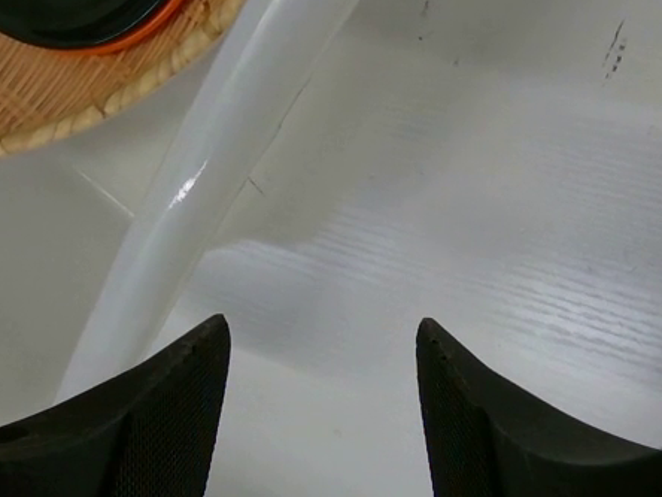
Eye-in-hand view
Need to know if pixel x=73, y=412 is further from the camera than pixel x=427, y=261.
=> no
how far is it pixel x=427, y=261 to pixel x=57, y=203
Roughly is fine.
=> 7 inches
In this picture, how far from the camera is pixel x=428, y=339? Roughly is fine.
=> 5 inches
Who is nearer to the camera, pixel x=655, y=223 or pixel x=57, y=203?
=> pixel x=655, y=223
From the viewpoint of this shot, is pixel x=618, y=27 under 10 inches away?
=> yes
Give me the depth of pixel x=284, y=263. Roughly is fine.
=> 11 inches
